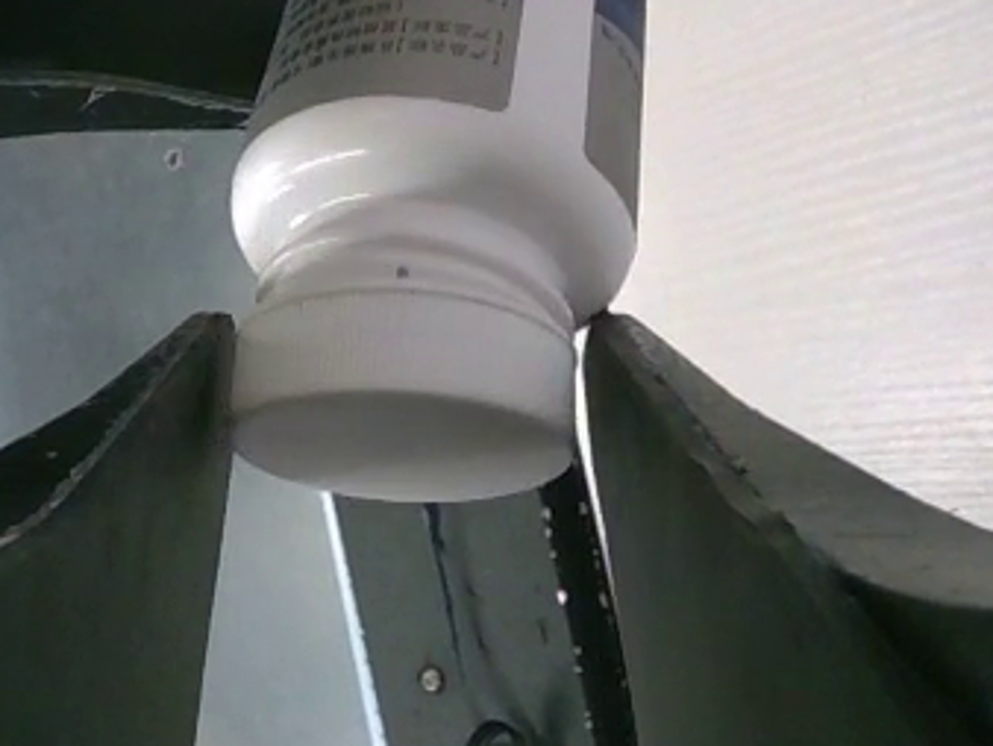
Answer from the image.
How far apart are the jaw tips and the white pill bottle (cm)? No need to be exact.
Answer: 3 centimetres
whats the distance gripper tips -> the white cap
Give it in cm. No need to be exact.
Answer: 4 centimetres
